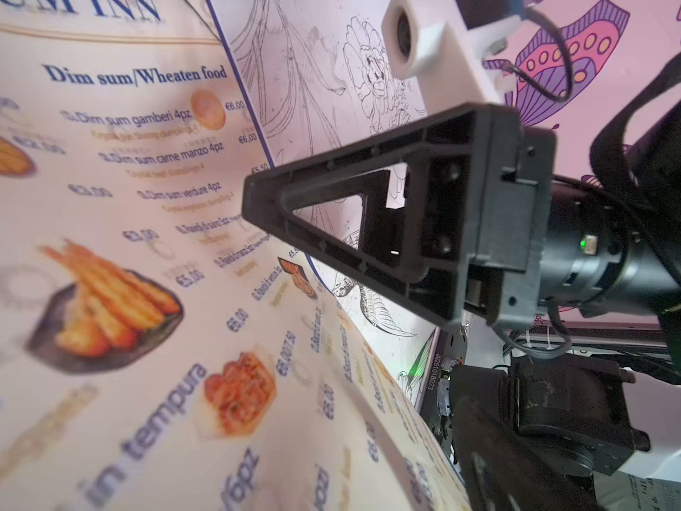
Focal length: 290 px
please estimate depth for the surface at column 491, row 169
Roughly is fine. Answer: Roughly 4 in
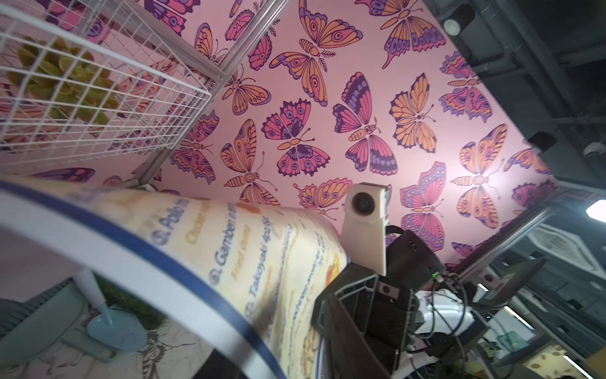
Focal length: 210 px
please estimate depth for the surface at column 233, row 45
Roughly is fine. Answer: Roughly 23 in
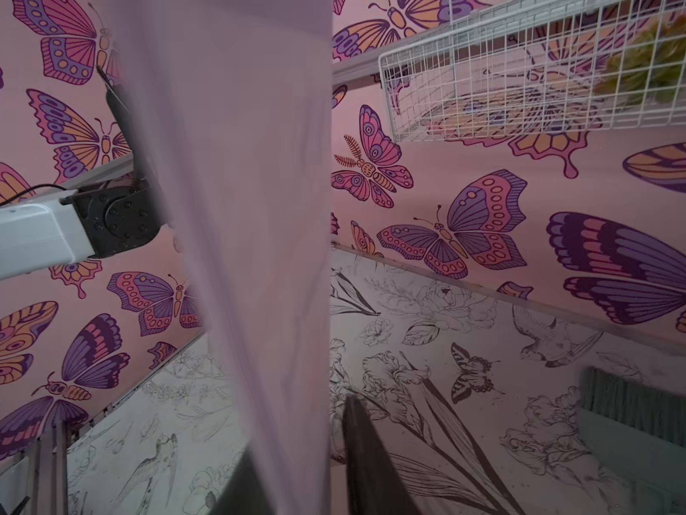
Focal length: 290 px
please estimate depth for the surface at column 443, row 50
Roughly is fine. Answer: Roughly 15 in
